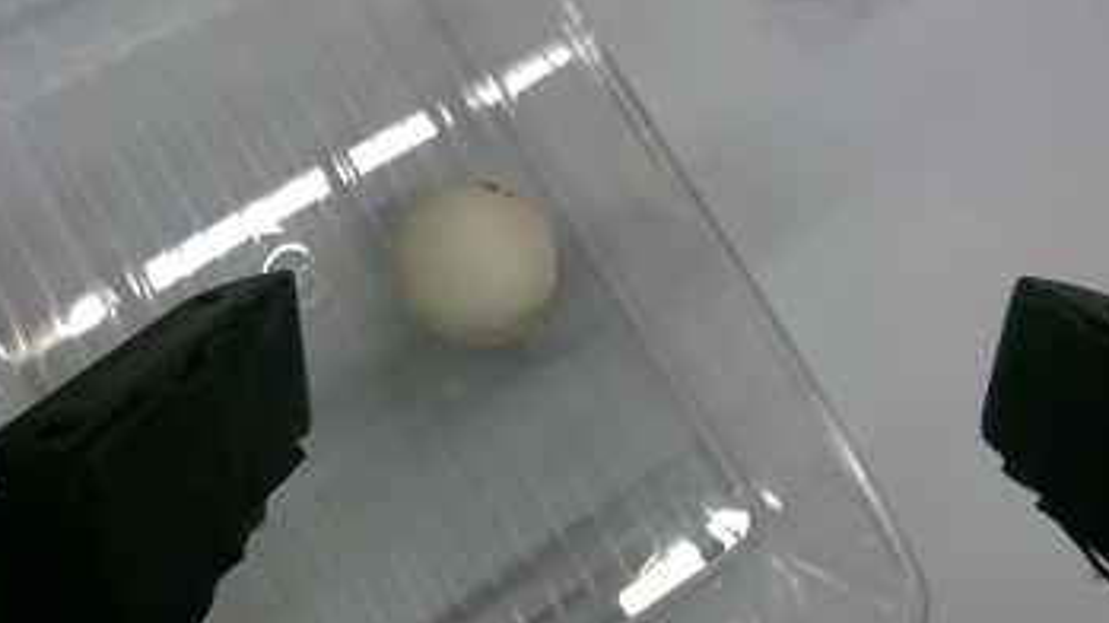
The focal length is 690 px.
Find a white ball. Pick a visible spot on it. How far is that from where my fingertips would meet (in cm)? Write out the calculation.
Where the fingertips would meet: pixel (640, 319), depth ≈ 11.4 cm
White ball: pixel (475, 262), depth ≈ 16.9 cm
Forward = object depth - fingertip depth = 16.9 - 11.4 = 5.5 cm
Right of the fingertips ≈ -3.6 cm
Down from the fingertips ≈ -1.0 cm
Distance = √(forward² + right² + down²) = √(5.5² + (-3.6)² + (-1.0)²) = 6.6 cm
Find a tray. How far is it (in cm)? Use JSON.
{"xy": [147, 84], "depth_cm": 19.0}
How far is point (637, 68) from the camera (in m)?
0.20
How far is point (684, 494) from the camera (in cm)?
19.2
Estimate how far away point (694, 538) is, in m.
0.19
